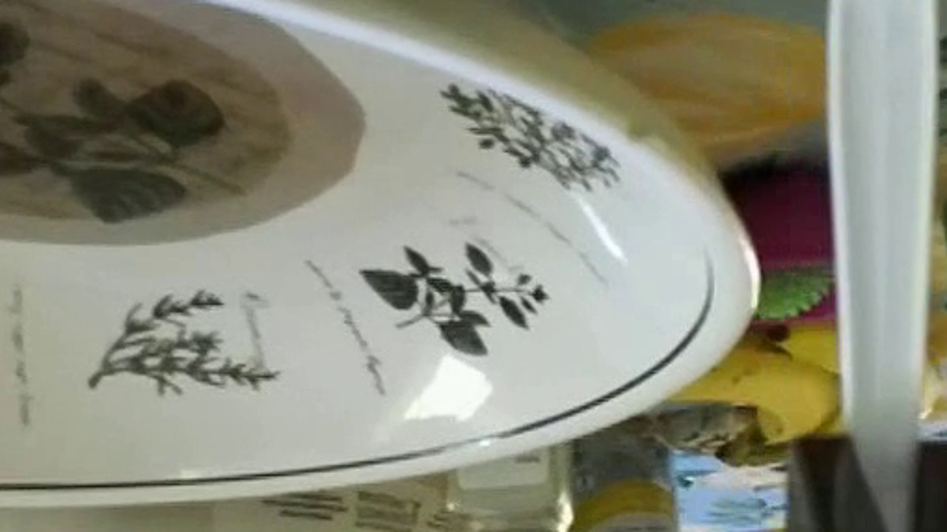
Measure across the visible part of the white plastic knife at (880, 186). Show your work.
True size ≈ 1.1 cm
Edges: (830, 186), (933, 186)
Apparent size = 933 − 830 = 103 px
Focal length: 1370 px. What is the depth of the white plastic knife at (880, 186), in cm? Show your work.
Depth = focal length × true size ÷ apparent size = 1370 × 1.1 ÷ 103 = 14.6 cm
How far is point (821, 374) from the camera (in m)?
0.482
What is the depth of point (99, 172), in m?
0.343
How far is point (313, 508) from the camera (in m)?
0.502
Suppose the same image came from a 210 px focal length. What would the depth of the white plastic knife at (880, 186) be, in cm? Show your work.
Depth = focal length × true size ÷ apparent size = 210 × 1.1 ÷ 103 = 2.2 cm
